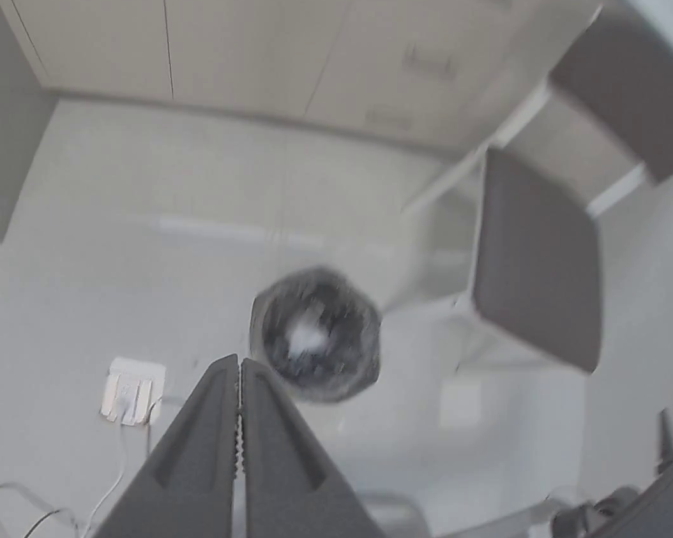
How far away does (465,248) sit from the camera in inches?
45.01

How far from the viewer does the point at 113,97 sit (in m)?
0.778

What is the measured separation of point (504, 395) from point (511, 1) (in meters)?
1.088

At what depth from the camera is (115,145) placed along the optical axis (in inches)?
29.88

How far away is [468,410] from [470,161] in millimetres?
726

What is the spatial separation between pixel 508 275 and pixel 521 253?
6.2 cm

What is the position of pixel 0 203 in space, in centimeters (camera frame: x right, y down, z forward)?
(-84.0, -12.6, 55.1)

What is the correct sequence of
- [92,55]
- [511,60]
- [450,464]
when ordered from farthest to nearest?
[450,464], [511,60], [92,55]

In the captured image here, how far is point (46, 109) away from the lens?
2.130 ft

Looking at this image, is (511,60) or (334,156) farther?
(334,156)

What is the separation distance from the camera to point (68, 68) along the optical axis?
55.5 centimetres

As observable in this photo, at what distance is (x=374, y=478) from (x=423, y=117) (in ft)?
3.268

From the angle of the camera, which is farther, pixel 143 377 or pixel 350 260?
pixel 350 260

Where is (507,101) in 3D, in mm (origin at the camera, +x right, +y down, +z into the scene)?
(497, -425, 830)

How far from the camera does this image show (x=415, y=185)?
1.124 m

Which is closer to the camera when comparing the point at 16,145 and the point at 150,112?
the point at 16,145

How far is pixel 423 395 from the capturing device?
0.976m

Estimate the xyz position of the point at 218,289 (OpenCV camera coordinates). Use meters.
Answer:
(-0.292, 0.058, 0.807)

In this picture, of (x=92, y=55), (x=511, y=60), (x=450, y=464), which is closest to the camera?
(x=92, y=55)

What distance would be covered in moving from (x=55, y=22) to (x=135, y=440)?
1.005m

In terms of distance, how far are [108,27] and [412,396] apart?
4.007 feet

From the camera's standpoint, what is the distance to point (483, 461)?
1010 millimetres

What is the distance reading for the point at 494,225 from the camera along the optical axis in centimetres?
59.4
